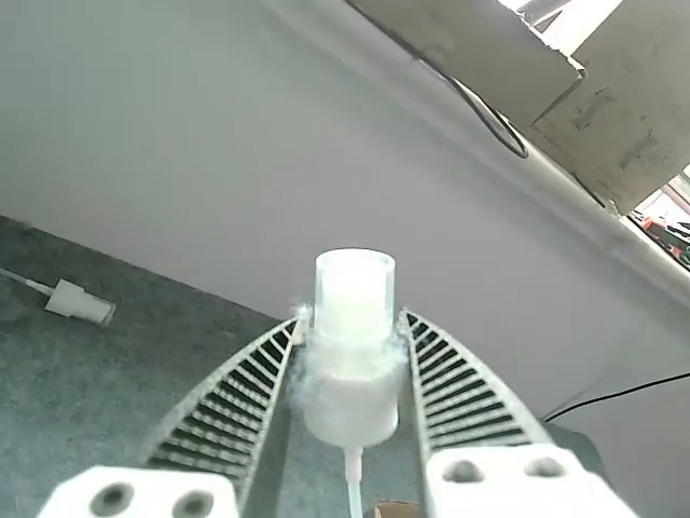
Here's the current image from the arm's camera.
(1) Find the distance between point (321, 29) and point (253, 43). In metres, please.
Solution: 0.048 metres
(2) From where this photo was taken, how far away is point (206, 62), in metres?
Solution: 0.337 metres
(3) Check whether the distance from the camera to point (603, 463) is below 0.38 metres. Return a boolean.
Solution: False
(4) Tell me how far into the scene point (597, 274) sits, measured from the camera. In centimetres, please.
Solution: 52.9 centimetres
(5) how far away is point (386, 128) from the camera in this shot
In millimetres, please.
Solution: 389 millimetres
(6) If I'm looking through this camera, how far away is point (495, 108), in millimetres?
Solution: 382 millimetres
